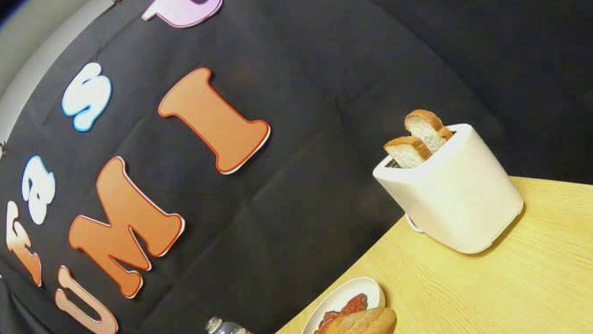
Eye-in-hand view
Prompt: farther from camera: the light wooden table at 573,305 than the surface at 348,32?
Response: no

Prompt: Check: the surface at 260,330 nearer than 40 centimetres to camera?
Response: no

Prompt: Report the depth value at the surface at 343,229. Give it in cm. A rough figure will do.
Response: Looks like 64 centimetres.

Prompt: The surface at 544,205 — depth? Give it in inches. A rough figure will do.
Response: Roughly 10 inches from the viewpoint.

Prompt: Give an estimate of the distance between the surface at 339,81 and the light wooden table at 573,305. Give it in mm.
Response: I get 642 millimetres.

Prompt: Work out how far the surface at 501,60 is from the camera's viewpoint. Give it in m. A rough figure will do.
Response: Approximately 0.47 metres.

